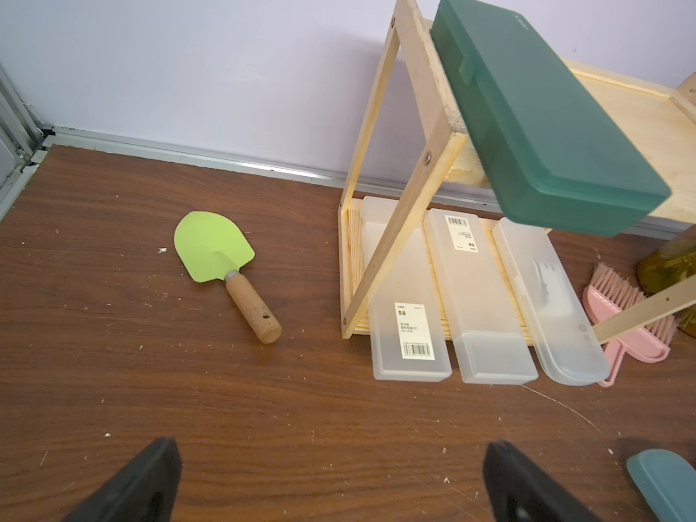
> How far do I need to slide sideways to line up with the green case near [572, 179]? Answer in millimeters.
99 millimeters to the right
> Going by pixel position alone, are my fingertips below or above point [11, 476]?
above
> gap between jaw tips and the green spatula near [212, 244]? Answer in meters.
0.303 meters
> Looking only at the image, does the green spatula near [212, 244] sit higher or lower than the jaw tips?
higher
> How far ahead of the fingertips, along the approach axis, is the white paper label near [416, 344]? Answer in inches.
6.5 inches
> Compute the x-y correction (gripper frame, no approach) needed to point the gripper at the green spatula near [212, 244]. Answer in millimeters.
141 millimeters to the left; 47 millimeters down
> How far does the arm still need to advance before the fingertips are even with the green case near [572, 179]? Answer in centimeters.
6.6 centimeters
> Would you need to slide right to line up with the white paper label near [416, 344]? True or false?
true
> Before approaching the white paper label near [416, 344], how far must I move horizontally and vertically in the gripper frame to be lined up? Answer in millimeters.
78 millimeters to the right; 101 millimeters down
